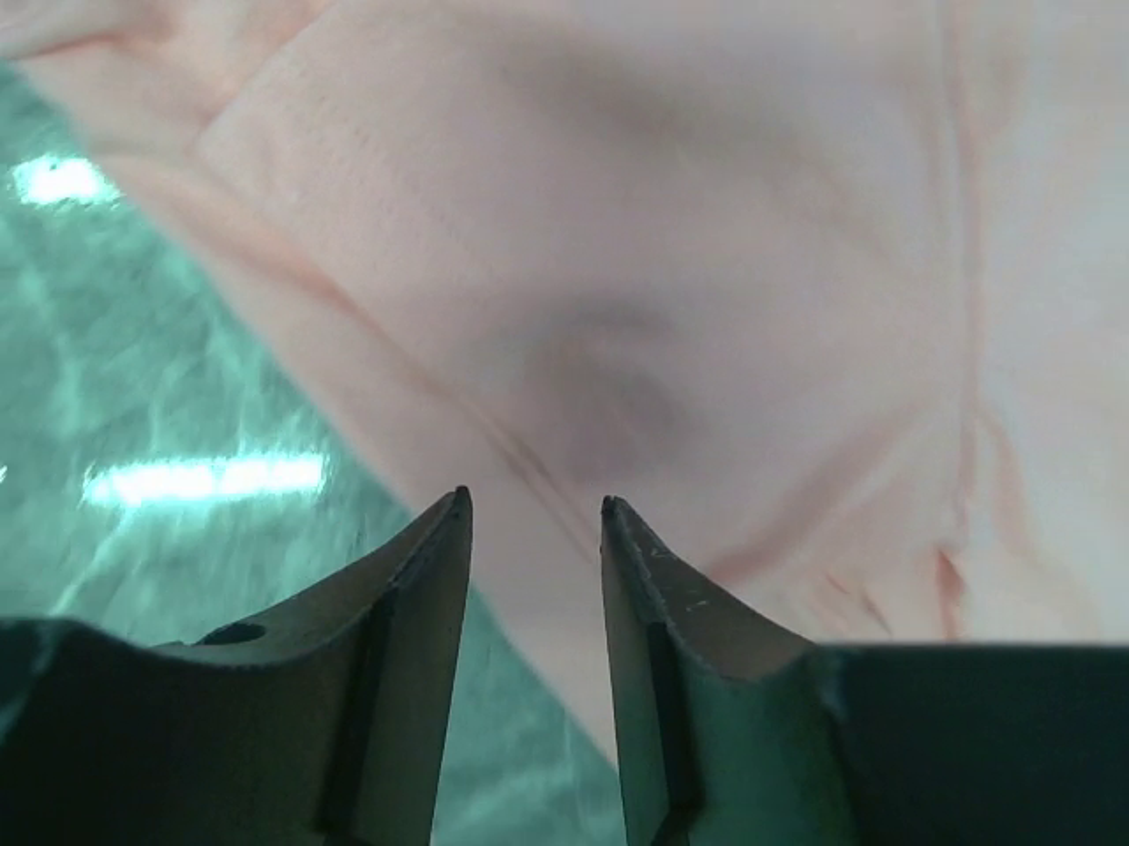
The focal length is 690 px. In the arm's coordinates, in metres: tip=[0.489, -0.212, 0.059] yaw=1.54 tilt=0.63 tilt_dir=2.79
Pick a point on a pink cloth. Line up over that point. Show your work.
Pink cloth: pixel (766, 272)
Where the gripper would land: (508, 451)
Offset right in the picture: about 0.069 m
Offset up in the picture: about 0.047 m
Picture right, in the arm's axes = (cos(yaw), sin(yaw)) = (cos(1.54), sin(1.54)) = (0.031, 1.000)
Picture up, in the arm's axes = (-sin(yaw), cos(yaw)) = (-1.000, 0.031)
Move = offset right * picture right + offset up * picture up = 0.069 * (0.031, 1.000) + 0.047 * (-1.000, 0.031) = (-0.045, 0.070) m
Target = tip + move = (0.489, -0.212) + (-0.045, 0.070) = (0.444, -0.142) m
Length of the move = sqrt((-0.045)^2 + 0.070^2) = 0.083 m
Already lined up (within 0.02 m)? 0.083 >= 0.02, so no
